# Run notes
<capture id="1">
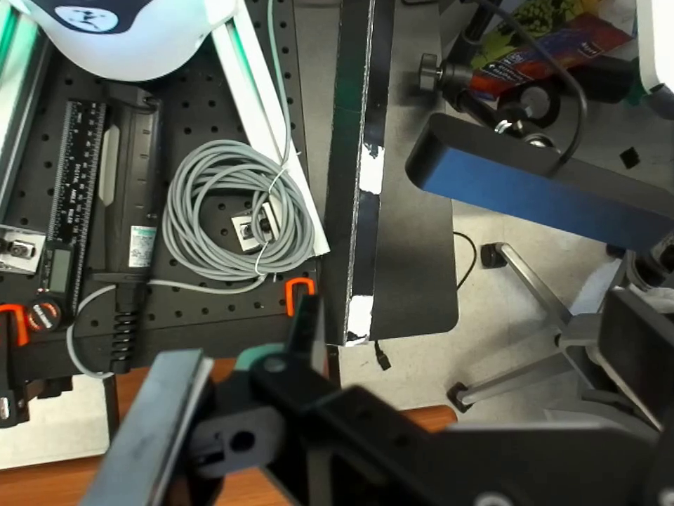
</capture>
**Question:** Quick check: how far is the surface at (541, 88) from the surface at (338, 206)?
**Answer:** 0.933 m

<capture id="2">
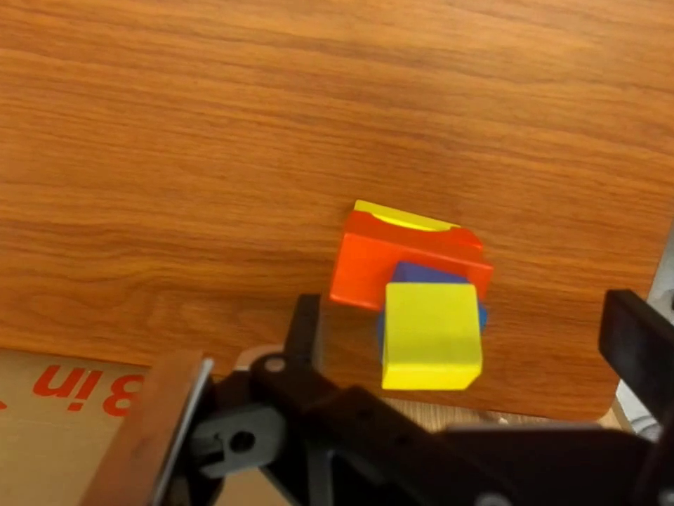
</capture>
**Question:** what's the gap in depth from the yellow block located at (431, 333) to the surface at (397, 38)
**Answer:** 0.078 m

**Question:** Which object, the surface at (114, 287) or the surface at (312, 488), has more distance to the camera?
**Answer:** The surface at (114, 287)

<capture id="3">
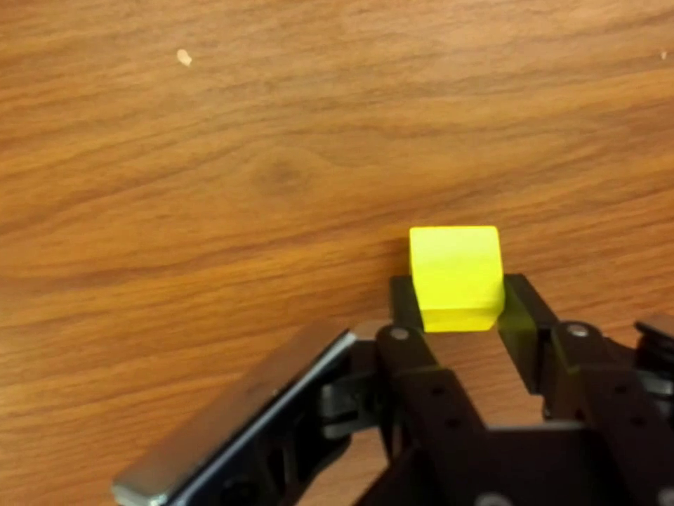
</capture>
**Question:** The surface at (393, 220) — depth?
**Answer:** 0.191 m

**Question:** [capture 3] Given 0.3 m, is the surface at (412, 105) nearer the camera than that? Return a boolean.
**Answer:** True

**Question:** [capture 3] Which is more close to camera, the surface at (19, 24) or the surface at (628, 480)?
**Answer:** The surface at (628, 480)

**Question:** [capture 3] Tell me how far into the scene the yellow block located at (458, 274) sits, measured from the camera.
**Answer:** 0.161 m

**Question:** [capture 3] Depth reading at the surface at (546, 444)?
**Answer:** 0.090 m

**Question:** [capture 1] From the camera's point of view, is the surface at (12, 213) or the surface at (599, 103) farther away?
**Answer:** The surface at (599, 103)

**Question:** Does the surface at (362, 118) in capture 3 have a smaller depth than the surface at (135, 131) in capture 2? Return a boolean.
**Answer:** True

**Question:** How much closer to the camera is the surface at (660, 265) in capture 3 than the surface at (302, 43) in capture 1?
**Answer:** 0.321 m

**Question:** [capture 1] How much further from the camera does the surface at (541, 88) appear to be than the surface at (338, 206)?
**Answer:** 0.706 m

